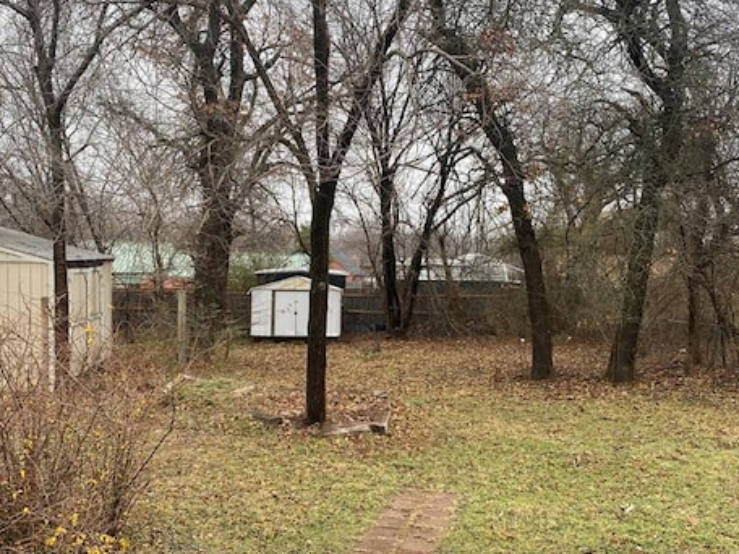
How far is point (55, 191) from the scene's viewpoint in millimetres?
10009

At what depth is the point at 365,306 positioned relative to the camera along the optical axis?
16.9 meters

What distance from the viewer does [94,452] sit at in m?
3.17

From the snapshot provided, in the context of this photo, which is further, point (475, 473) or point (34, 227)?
point (34, 227)

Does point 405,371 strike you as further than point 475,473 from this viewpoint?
Yes

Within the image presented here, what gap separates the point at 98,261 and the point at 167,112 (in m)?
2.68

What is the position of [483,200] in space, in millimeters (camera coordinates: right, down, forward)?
(2293, -1534, 13753)

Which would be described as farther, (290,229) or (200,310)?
(290,229)

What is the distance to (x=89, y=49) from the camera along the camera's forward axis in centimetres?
808

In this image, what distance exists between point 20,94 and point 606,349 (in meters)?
11.2

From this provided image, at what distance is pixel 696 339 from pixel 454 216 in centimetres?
682

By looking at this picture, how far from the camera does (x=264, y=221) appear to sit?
14064mm

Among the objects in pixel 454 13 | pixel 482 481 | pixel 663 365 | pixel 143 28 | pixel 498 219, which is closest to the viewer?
pixel 482 481

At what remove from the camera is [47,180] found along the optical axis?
36.8 ft

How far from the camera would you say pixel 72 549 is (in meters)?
2.71

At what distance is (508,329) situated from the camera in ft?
50.7

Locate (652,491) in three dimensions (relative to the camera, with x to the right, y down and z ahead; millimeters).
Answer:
(2038, 1553, 4844)

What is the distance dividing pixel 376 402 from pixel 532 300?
3.10 metres

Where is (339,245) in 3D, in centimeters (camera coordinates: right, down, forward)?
(-109, -111, 2415)

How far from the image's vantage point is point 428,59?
8832 millimetres

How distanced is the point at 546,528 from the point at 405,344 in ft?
36.6

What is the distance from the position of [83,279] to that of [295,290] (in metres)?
5.66

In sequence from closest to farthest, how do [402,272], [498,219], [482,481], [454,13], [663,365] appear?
1. [482,481]
2. [454,13]
3. [663,365]
4. [498,219]
5. [402,272]
